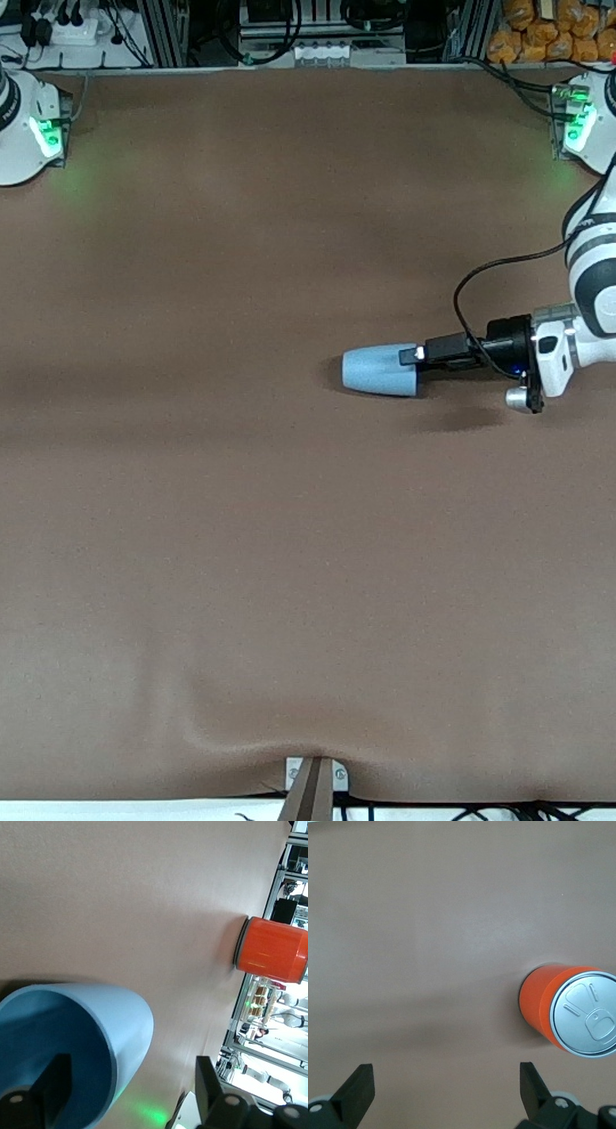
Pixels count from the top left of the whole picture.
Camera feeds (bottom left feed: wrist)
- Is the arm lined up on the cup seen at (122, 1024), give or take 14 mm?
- No
